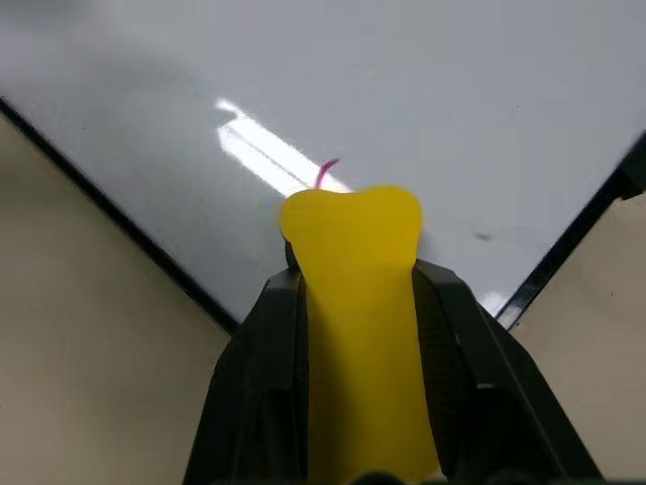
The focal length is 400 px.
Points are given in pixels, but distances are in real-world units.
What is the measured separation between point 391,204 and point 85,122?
111 millimetres

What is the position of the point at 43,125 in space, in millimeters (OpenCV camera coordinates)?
(-97, -41, 139)

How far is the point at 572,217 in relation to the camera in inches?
4.49

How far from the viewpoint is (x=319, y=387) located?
0.086m

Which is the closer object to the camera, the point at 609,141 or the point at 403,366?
the point at 403,366

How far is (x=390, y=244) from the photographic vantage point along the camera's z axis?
97 mm

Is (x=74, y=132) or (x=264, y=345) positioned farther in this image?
(x=74, y=132)

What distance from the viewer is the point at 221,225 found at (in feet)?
0.414

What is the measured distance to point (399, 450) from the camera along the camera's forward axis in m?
0.081

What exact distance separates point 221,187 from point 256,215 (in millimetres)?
16

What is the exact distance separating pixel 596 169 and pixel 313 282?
3.65 inches

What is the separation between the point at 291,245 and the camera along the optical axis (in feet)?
0.322

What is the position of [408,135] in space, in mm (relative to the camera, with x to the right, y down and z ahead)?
(29, -34, 128)

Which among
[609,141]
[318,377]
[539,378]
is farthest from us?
[609,141]

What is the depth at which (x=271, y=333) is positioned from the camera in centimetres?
6.9

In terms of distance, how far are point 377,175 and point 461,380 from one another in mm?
76

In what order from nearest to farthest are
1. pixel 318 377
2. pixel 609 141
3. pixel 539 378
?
pixel 539 378
pixel 318 377
pixel 609 141

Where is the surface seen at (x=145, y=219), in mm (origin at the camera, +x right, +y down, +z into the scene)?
(-55, -7, 128)

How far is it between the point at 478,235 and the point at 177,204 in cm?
9.4

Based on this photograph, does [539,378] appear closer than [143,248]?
Yes

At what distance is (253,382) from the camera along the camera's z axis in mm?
62

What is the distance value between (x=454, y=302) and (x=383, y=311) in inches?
0.80

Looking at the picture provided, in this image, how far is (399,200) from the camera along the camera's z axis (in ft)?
0.335
